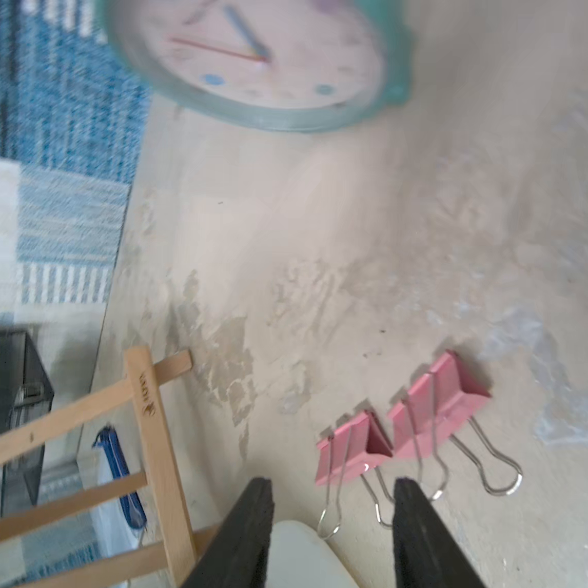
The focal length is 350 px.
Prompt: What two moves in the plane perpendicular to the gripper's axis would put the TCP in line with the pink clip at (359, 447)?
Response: You'd move 0.014 m right and 0.064 m down.

